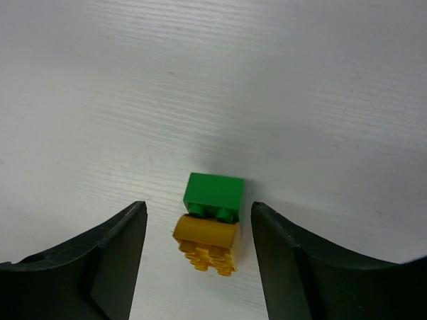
Operator: How far to the left or right of where the gripper is pointing is the yellow brick at (212, 221)?
Robot: 8 mm to the right
